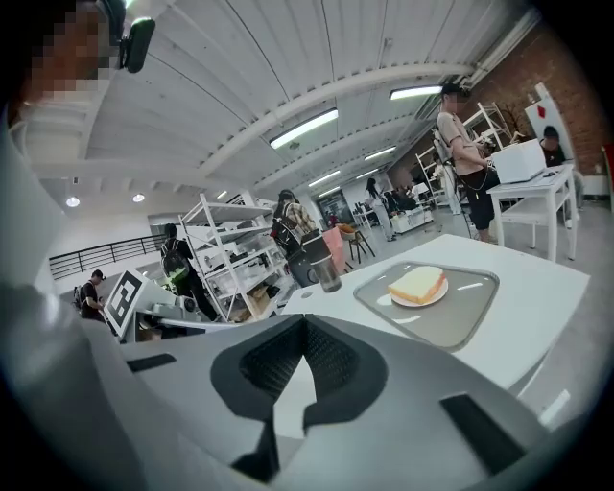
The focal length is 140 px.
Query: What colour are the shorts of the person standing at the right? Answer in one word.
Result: Black
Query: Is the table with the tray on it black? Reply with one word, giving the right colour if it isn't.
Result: White
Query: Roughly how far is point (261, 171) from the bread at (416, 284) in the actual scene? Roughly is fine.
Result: around 4.0 m
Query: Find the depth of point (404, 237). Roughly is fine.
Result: around 3.0 m
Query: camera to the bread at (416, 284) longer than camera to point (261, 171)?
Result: no
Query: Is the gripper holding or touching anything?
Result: No, the gripper doesn't appear to be holding anything.
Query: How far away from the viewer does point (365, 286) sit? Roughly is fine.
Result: around 0.5 m
